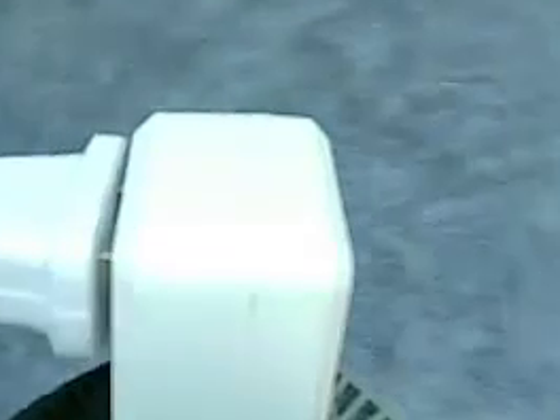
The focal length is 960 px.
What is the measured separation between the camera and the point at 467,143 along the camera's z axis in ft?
0.64

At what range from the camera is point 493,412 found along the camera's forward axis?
0.20 m

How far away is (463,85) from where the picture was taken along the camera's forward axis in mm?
193

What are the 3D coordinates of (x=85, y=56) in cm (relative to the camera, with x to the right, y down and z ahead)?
(-4.1, -3.3, 20.4)

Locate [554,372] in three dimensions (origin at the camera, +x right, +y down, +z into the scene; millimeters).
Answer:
(56, 34, 201)

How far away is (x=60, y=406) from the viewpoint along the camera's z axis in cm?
11.5

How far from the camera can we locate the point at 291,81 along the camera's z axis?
0.20 metres

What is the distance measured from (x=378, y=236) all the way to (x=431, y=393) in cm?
3.6

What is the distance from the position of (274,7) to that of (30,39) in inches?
2.10

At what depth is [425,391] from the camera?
0.21m

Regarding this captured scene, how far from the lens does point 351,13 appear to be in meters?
0.19

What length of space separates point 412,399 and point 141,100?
0.284 ft

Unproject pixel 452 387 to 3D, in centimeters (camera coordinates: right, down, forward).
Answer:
(3.7, 3.8, 20.5)

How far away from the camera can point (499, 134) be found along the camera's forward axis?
19.4 cm

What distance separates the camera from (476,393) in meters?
0.20
